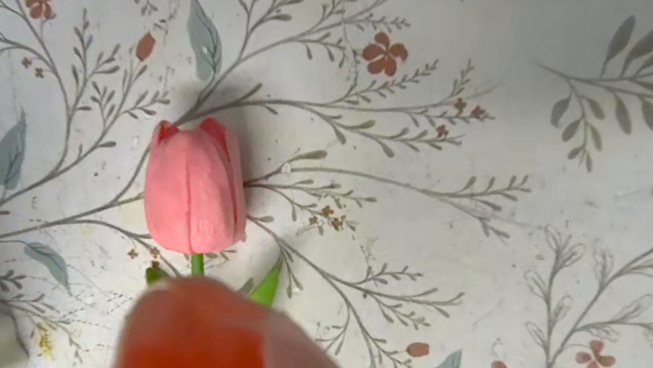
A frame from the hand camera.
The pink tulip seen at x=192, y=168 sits 18.4cm from the camera.
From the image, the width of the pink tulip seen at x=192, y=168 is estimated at 3.3cm.
